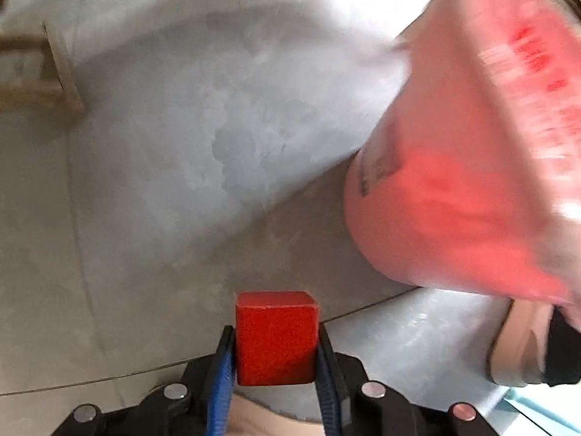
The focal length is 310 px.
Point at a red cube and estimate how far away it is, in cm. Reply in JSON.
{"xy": [276, 324], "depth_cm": 9.8}
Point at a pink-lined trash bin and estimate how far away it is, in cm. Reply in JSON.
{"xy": [499, 177], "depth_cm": 8.7}
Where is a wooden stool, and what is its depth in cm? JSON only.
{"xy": [56, 89], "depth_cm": 28.9}
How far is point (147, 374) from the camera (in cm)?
31.3
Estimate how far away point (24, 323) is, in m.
0.301
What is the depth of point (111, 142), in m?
0.323
